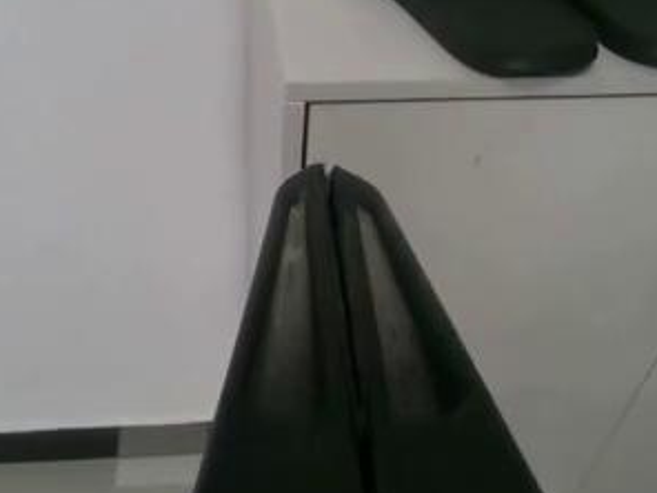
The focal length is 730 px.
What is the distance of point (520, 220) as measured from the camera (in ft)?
1.19

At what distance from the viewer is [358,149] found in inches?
12.28

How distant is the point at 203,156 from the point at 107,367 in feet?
1.03

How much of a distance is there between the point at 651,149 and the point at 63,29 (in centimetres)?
41.8

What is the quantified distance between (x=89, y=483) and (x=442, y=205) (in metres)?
0.73

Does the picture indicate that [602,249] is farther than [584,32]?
Yes

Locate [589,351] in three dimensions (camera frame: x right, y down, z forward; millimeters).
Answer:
(157, 64, 458)

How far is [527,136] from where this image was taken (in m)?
0.33

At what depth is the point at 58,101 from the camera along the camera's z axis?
22.70 inches

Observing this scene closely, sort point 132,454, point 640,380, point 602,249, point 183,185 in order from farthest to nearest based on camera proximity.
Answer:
point 132,454, point 183,185, point 640,380, point 602,249

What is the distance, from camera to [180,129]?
24.07 inches

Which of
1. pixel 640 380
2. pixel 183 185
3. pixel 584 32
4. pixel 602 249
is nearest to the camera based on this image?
pixel 584 32

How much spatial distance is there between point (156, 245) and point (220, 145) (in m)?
0.13

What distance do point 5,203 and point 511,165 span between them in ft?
1.57

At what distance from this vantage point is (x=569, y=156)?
0.34 m

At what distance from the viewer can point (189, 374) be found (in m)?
0.84

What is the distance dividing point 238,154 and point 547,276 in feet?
1.06

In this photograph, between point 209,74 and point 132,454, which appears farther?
point 132,454

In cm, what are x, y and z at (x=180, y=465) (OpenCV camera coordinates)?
(-19.1, 27.8, 92.3)

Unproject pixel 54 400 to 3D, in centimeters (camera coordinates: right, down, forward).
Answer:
(-32.5, 18.2, 84.0)

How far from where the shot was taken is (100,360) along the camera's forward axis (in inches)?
31.66

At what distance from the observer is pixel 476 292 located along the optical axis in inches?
15.59

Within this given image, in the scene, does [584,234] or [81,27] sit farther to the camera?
[81,27]
